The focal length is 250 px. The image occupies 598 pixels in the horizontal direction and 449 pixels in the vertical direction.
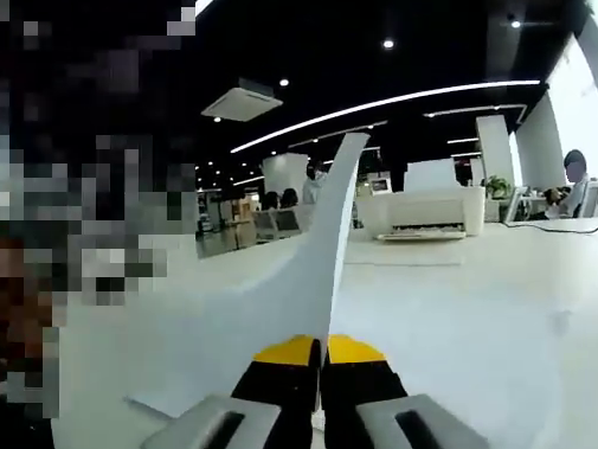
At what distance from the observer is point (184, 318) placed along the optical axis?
0.32 meters

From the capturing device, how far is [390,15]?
6.019 feet

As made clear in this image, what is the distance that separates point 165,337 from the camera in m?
0.26

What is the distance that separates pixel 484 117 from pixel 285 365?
6011mm

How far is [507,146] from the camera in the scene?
372.4cm

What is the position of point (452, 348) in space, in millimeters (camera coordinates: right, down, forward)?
(130, 108, 165)

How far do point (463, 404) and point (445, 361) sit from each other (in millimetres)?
53

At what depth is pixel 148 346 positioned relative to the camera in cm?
22.9

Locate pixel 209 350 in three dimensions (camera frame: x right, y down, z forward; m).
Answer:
(-0.095, 0.129, 0.223)

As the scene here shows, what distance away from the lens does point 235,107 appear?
10.497 feet

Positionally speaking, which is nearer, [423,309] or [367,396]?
[367,396]

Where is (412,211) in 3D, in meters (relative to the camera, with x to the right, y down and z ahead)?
(0.356, -0.041, 0.725)

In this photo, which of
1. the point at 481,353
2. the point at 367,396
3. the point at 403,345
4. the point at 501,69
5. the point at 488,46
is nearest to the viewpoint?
the point at 367,396

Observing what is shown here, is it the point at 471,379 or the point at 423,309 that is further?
the point at 423,309

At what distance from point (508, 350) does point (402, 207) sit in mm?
643

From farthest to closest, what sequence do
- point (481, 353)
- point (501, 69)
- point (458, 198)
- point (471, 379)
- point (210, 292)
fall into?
point (501, 69) > point (458, 198) > point (210, 292) > point (481, 353) > point (471, 379)

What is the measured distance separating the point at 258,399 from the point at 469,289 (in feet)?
1.06

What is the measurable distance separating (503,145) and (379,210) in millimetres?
5315

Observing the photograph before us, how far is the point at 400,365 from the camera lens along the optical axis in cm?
16.5

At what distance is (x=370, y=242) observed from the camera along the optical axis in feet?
2.52

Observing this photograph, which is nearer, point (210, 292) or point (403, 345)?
point (403, 345)

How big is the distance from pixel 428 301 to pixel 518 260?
9.81 inches

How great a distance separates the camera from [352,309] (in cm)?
29.5
